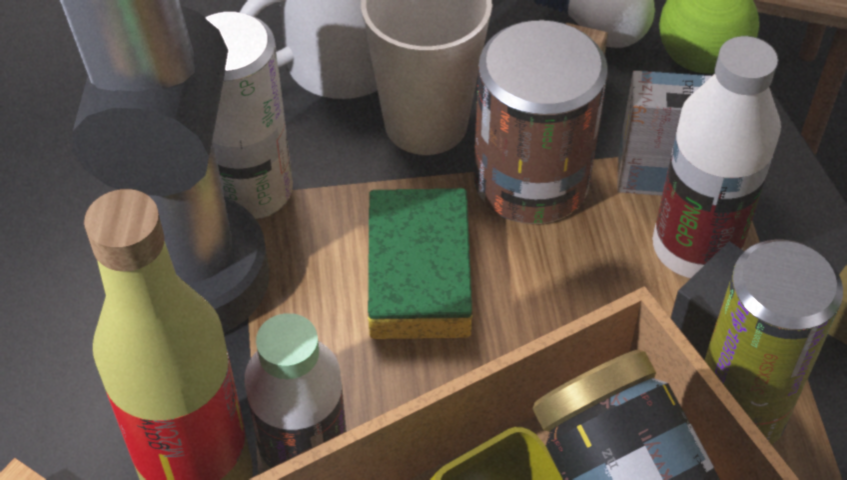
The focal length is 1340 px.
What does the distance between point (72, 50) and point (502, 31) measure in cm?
32.4

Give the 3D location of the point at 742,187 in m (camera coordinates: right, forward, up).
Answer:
(0.177, 0.741, 0.029)

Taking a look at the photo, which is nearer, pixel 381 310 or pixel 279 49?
pixel 381 310

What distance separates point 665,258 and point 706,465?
0.226m

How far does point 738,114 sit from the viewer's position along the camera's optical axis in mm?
707

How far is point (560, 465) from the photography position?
61.8 centimetres

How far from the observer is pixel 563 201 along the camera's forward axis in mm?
819

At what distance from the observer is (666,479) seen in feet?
1.944

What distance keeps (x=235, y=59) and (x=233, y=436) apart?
0.681 ft

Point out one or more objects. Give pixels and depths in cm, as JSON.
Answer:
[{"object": "jar", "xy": [621, 426], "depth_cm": 59.8}, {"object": "can", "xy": [537, 120], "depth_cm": 75.4}]

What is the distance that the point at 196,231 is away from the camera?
0.732 m

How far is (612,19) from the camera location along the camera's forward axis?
0.891 m

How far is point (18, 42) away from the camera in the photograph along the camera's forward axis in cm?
93.1

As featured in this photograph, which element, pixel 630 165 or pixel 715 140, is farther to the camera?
pixel 630 165

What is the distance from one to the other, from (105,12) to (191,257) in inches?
7.41

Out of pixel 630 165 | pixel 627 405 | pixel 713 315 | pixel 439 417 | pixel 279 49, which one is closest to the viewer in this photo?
pixel 627 405

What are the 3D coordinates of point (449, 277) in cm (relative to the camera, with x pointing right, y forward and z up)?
(1.5, 77.8, -2.2)

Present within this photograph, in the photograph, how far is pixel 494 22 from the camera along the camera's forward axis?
943 millimetres
